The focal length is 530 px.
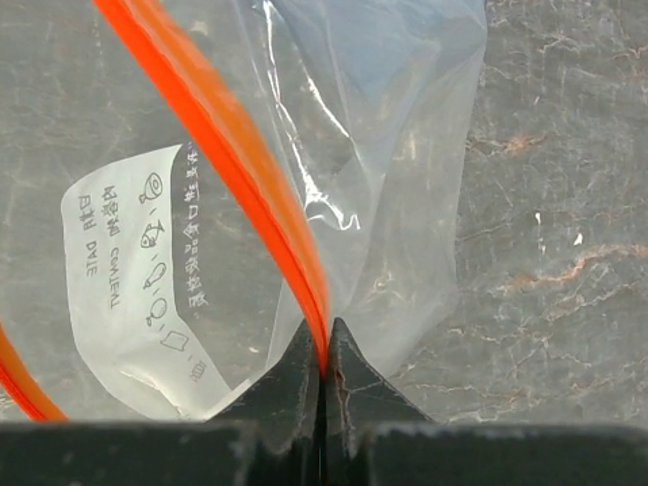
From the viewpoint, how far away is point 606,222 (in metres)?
0.423

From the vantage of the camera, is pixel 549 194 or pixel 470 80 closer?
pixel 470 80

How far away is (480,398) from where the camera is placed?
37.5 cm

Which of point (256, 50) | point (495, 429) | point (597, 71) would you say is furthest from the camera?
point (597, 71)

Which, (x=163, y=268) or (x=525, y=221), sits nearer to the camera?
(x=163, y=268)

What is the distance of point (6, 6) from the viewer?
0.815 ft

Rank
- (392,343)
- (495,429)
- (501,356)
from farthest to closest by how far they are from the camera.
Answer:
1. (501,356)
2. (392,343)
3. (495,429)

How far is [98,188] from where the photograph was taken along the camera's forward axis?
26.6 cm

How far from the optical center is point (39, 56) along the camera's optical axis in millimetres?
255

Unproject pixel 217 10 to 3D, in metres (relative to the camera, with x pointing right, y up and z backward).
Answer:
(-0.057, 0.125, -0.288)

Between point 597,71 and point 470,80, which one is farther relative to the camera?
point 597,71

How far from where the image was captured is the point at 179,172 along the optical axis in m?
0.283

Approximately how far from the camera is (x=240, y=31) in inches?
11.56

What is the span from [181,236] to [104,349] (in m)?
0.070

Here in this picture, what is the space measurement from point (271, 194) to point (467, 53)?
290 millimetres

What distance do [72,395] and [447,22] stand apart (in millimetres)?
305

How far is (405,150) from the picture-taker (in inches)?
13.28

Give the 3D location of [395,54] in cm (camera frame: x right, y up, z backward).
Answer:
(4.4, 11.4, -32.5)

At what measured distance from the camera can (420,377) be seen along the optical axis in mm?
352

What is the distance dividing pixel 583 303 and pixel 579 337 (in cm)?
2.7

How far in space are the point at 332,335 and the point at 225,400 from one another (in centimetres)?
18.9

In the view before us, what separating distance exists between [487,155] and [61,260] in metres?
0.276

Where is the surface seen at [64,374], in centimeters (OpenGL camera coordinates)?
(-13.0, -6.6, -26.2)
